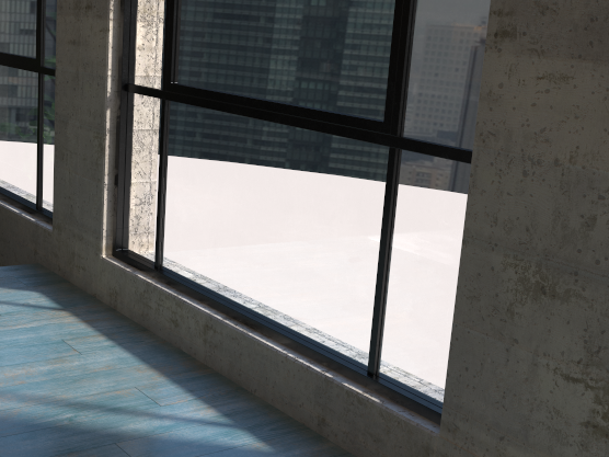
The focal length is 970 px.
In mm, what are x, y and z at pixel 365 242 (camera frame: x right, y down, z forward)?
(157, 37, 2540)

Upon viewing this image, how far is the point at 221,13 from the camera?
300 cm

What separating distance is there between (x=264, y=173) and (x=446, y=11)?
2.72 feet

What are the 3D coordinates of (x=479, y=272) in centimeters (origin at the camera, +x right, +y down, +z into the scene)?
(38, 10, 214)

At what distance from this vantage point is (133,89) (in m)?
3.48

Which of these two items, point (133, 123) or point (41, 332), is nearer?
point (41, 332)

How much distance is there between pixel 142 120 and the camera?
3452 mm

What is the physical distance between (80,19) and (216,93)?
90 centimetres

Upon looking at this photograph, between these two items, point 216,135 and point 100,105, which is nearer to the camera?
point 216,135

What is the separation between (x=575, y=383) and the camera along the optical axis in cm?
196

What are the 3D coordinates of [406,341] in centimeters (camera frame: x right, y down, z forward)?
(25, 28, 244)

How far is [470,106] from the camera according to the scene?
223cm

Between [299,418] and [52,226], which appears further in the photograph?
[52,226]

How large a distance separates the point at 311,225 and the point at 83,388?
2.70 ft

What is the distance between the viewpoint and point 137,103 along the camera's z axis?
11.4ft

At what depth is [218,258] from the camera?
122 inches

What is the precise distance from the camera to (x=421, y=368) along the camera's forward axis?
241 cm

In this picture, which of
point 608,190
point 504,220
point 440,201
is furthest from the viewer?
point 440,201

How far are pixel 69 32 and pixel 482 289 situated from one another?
2.24 meters

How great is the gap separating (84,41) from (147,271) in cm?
91

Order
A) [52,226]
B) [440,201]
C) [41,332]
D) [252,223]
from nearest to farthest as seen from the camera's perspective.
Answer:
[440,201] → [252,223] → [41,332] → [52,226]

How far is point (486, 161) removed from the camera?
2103 millimetres

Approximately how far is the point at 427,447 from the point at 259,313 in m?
0.82
